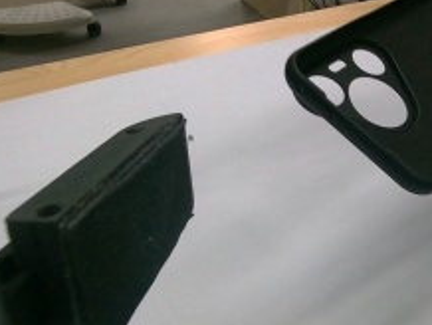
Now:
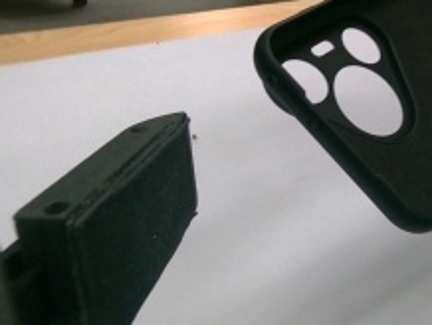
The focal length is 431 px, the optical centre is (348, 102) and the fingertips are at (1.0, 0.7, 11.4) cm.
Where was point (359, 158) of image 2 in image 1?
[373, 141]
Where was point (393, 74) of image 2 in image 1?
[397, 81]
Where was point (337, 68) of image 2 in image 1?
[350, 79]
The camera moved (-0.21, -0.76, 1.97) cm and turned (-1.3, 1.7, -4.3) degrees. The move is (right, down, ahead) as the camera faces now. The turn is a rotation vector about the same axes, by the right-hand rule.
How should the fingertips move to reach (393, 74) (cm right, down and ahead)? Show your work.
Match in image 1: (397, 81)
Lens distortion: small
Without the rotation = (397, 81) rotated by (1.3, -1.7, 4.3) degrees = (386, 75)
Shift in x = 386 − 393 = -7 px, too small to triangulate
Depth ≈ 16.9 cm
Right of the camera = (x − centre x) × depth / focal length = (393 − 348) × 16.9 / 431 = 1.8 cm
Down from the camera = (y − centre y) × depth / focal length = (74 − 102) × 16.9 / 431 = -1.1 cm
From the fingertips = (right, down, depth) − fingertips = (1.8, -1.1, 16.9) − (1.0, 0.7, 11.4) = (0.8, -1.8, 5.5) cm
Between the fingers? no
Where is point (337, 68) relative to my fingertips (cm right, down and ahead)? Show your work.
Match in image 1: (350, 79)
Lens distortion: small
Without the rotation = (350, 79) rotated by (1.3, -1.7, 4.3) degrees = (339, 69)
Shift in x = 339 − 337 = 2 px, too small to triangulate
Depth ≈ 15.3 cm
Right of the camera = (x − centre x) × depth / focal length = (337 − 348) × 15.3 / 431 = -0.4 cm
Down from the camera = (y − centre y) × depth / focal length = (68 − 102) × 15.3 / 431 = -1.2 cm
From the fingertips = (right, down, depth) − fingertips = (-0.4, -1.2, 15.3) − (1.0, 0.7, 11.4) = (-1.4, -1.9, 3.9) cm
Between the fingers? no
